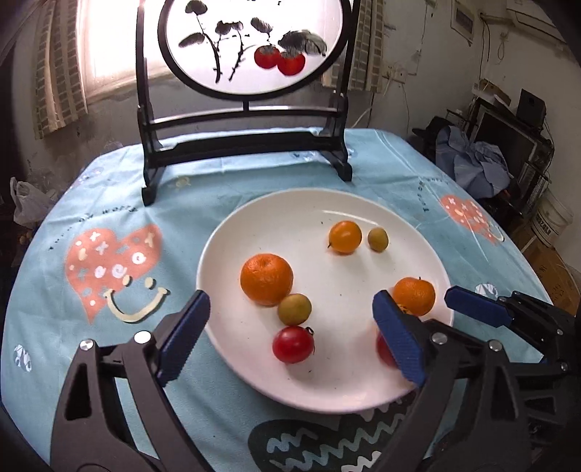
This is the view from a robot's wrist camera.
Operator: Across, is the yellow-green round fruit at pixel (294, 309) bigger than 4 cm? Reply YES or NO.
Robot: NO
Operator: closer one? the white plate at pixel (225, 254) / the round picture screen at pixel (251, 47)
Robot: The white plate is nearer the lens.
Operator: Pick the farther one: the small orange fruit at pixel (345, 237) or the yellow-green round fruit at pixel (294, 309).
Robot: Looks like the small orange fruit.
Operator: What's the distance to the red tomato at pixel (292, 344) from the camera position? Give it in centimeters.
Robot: About 14.7 cm from the camera.
